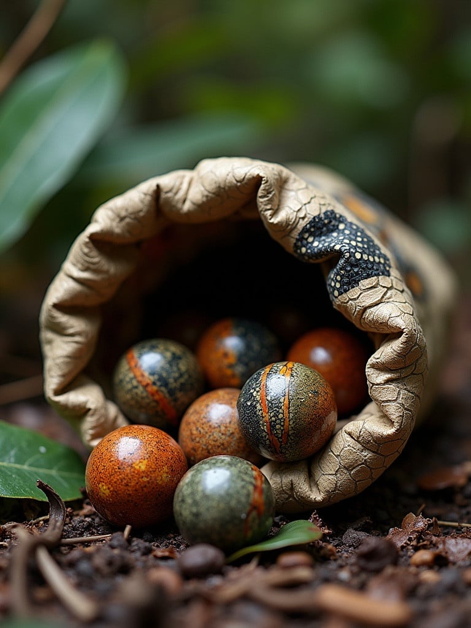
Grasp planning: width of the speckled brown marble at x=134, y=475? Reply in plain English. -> About 18 millimetres across.
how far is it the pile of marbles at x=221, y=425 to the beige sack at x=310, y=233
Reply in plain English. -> Approximately 39 millimetres.
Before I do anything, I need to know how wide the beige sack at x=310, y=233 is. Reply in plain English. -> My estimate is 73 millimetres.
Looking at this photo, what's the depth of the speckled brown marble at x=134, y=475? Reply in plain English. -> I'd say 157 millimetres.
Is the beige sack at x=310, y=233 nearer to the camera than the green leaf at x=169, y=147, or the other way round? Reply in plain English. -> The beige sack is the nearer one.
